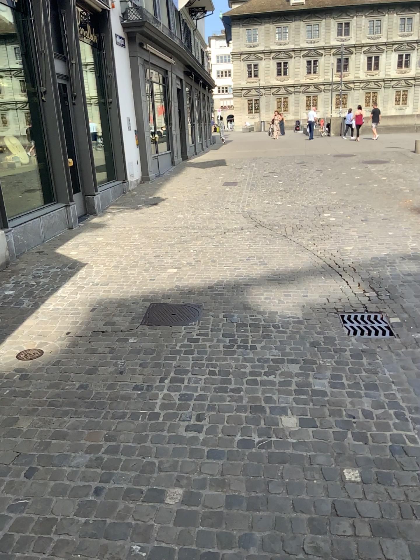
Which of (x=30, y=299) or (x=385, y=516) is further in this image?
(x=30, y=299)

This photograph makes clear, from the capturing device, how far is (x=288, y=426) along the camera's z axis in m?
2.60

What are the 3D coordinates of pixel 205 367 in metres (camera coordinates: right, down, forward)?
(-0.02, 0.66, 3.27)

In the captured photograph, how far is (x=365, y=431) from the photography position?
8.27 ft

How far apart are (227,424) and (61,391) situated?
1.11 metres

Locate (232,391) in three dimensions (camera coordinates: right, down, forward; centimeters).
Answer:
(15, 75, 297)

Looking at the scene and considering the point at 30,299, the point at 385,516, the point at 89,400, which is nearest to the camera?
the point at 385,516

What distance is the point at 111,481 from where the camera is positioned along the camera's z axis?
2.21 meters

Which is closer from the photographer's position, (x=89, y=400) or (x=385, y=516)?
(x=385, y=516)

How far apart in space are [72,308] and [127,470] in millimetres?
2293

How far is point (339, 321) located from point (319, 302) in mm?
484

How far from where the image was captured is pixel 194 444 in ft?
8.11

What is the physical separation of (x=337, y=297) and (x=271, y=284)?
71cm

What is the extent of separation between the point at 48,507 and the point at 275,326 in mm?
2350

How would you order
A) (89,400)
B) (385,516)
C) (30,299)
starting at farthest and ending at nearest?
(30,299) → (89,400) → (385,516)

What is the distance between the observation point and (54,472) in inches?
89.3

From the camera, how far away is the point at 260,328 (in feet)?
12.8

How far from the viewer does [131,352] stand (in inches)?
138

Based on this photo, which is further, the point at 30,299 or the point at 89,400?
the point at 30,299

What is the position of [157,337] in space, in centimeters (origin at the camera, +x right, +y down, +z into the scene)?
(-42, 51, 374)

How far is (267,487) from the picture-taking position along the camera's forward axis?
7.05ft

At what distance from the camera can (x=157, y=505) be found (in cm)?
205

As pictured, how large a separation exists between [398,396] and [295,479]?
3.28 ft
